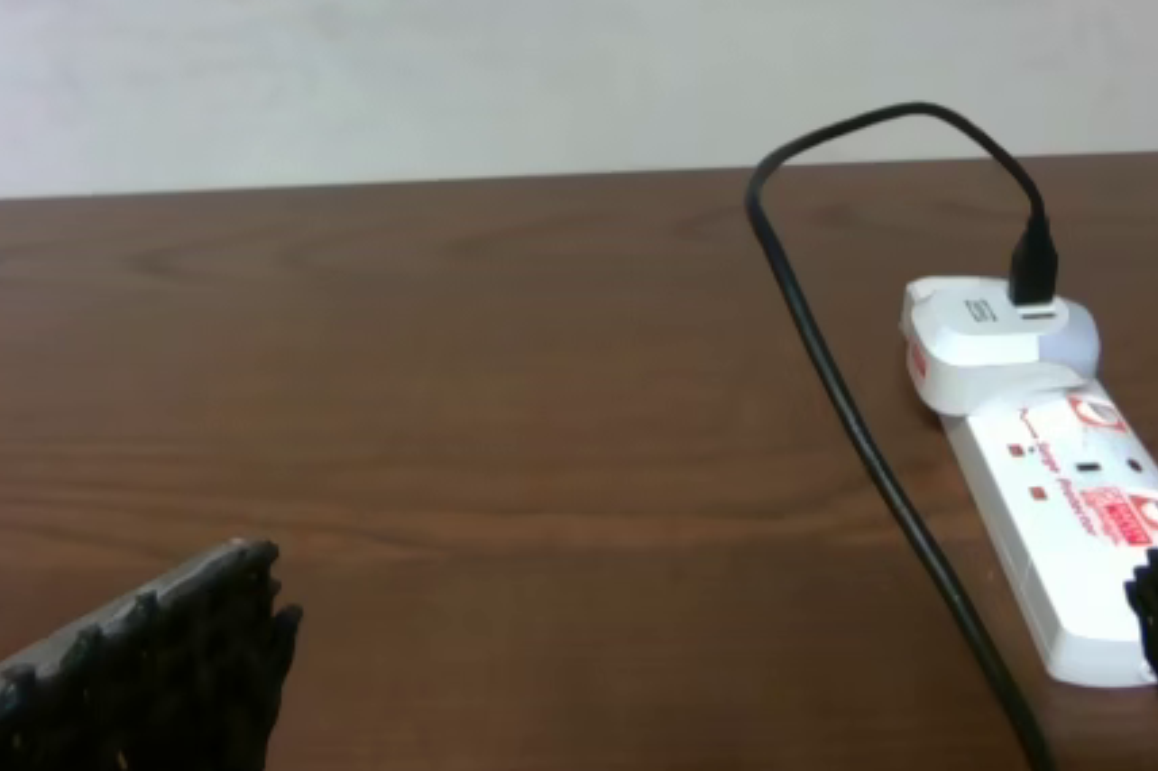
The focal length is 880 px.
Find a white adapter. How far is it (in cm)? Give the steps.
Location: (1080, 504)
Opposite edges: (978, 507), (1132, 436)
Apparent size = sqrt((1132 - 978)^2 + (507 - 436)^2) = 170 px
Actual size: about 6.2 cm
Depth = focal length * actual size / apparent size = 880 * 6.2 / 170 = 32.1 cm
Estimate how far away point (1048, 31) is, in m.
0.576
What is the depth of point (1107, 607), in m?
0.260
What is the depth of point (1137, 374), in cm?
39.1
